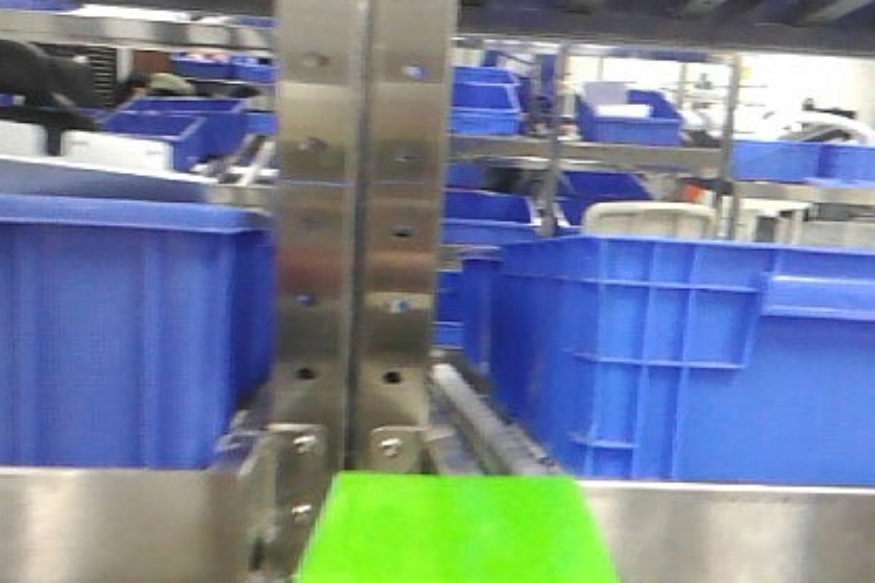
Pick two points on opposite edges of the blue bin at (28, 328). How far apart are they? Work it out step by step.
Real size ≈ 14.7 cm
Opposite edges: (25, 465), (31, 198)
Size in pixels = √((31 − 25)² + (465 − 198)²) = 267 px
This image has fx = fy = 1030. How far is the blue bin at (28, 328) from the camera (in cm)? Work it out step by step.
Depth = focal length × real size ÷ size in pixels = 1030 × 14.7 ÷ 267 = 56.7 cm
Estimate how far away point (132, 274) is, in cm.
57.3
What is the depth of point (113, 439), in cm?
58.2
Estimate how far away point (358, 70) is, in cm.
64.7
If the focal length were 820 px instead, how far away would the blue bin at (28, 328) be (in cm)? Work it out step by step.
Depth = focal length × real size ÷ size in pixels = 820 × 14.7 ÷ 267 = 45.1 cm
